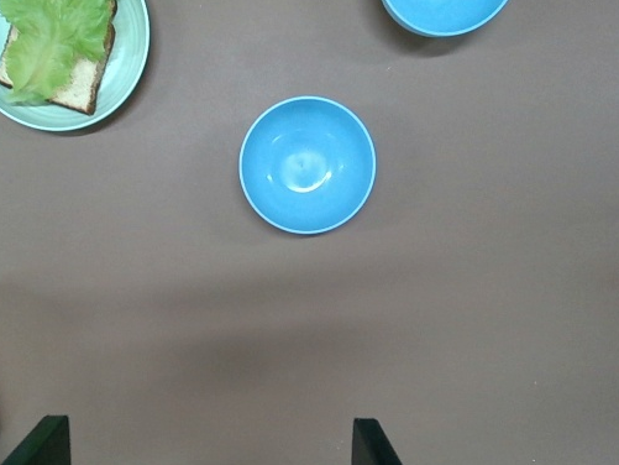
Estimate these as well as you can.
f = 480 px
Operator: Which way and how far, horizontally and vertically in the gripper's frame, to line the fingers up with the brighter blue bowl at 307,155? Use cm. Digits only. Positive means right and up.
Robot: [7.7, 13.0]
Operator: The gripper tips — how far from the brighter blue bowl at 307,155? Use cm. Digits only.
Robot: 38.7
